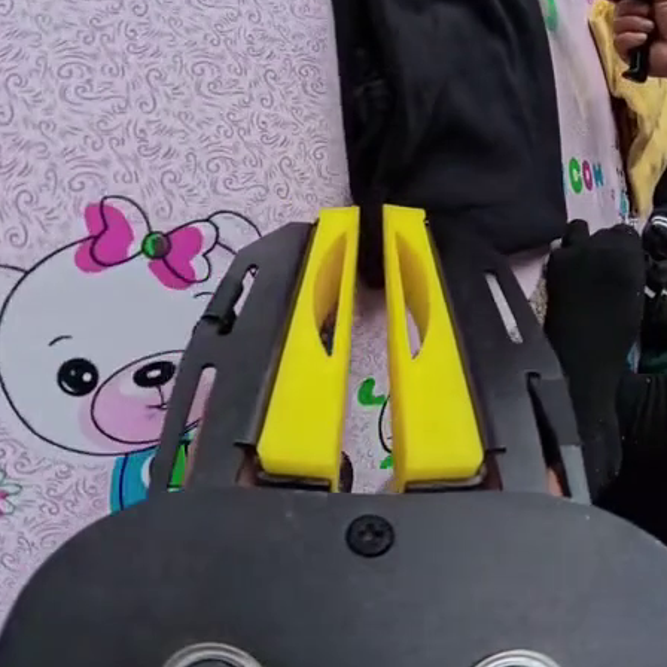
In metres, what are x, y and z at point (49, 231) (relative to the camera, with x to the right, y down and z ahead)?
(-0.084, -0.025, 0.105)

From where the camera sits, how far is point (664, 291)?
53.3 centimetres

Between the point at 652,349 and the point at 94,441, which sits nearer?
the point at 94,441

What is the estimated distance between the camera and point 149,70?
11.2 cm

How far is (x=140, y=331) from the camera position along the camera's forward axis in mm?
129

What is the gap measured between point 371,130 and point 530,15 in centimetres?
21.2

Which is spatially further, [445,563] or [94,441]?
[94,441]

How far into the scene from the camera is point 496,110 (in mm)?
217

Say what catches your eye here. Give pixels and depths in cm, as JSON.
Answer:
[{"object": "pink cartoon-print mat", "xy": [9, 58], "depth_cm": 8.4}]

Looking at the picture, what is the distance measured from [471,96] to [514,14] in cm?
11.1

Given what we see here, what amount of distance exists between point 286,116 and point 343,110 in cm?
3.0

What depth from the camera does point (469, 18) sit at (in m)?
0.196

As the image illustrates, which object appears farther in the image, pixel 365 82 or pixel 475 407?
pixel 365 82

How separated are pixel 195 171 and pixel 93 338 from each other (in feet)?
0.210

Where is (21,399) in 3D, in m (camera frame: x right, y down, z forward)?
(-0.092, 0.026, 0.108)

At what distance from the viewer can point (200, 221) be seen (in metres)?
0.135

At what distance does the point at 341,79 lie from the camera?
0.527 ft

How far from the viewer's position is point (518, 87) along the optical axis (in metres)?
0.233
